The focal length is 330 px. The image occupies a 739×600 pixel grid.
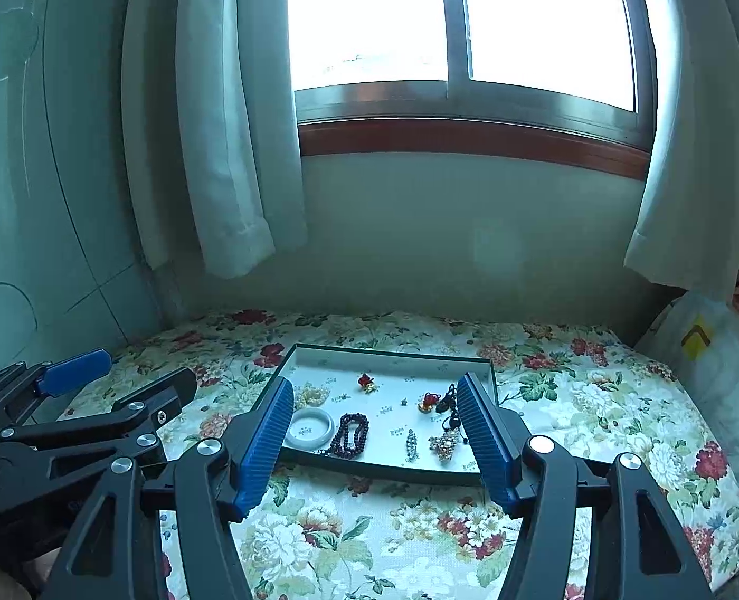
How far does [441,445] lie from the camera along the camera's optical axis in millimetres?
368

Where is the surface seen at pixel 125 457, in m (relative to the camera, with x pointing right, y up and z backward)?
(-0.069, -0.044, -0.064)

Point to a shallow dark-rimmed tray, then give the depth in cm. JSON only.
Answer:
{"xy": [388, 467], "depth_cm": 32.3}

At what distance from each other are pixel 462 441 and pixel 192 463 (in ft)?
1.26

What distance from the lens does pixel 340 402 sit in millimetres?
462

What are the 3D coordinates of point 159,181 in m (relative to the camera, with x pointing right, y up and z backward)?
(-0.467, 0.261, -0.572)

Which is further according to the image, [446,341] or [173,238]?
[173,238]

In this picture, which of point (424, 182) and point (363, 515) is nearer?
point (363, 515)

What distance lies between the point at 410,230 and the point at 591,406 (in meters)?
0.49

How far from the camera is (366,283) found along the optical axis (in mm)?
733

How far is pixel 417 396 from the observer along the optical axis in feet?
1.52

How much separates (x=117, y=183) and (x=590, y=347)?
117.5 centimetres

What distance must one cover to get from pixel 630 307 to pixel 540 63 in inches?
25.81

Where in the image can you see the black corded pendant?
[449, 401]

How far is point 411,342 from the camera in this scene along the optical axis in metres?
0.59

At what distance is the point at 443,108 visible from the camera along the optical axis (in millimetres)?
625

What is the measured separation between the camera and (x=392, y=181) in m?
0.63

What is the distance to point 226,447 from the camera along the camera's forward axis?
0.256ft

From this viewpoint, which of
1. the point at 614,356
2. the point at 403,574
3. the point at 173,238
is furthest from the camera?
the point at 173,238
